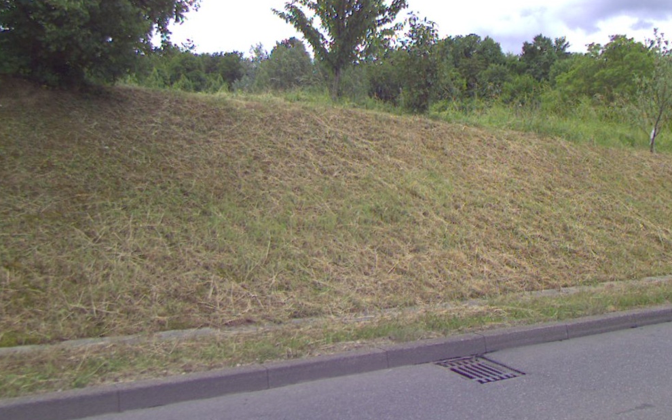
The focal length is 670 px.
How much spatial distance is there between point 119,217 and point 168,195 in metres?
0.70

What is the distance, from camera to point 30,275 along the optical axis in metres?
5.83

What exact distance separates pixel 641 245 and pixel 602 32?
203ft

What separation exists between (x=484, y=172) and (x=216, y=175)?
4.61 metres

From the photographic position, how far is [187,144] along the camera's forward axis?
8.55 metres

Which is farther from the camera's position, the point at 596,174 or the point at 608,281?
the point at 596,174

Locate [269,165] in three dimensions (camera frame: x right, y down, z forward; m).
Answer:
(-0.87, -0.57, 8.76)

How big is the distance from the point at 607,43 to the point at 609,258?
61.9 meters

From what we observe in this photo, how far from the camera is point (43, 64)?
8.33 m

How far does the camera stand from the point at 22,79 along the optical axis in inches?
330

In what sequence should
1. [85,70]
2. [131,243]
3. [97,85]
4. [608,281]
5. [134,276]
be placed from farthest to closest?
[85,70] > [97,85] > [608,281] > [131,243] > [134,276]

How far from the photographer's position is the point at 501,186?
1043cm

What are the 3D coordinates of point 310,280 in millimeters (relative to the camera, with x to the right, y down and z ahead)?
(-263, 686, 6879)

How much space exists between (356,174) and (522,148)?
4.26 m

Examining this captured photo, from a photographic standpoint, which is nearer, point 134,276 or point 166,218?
point 134,276

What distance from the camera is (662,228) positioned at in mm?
10909

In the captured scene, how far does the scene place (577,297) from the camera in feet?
23.5

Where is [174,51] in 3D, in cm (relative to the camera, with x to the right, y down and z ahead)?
(-240, -227, 980)

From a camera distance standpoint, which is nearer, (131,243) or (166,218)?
(131,243)

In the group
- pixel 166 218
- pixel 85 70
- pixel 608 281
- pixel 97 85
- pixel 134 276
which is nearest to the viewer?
pixel 134 276

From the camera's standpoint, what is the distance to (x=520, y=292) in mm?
7357

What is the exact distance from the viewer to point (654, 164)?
14.0 m

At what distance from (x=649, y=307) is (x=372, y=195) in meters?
3.48
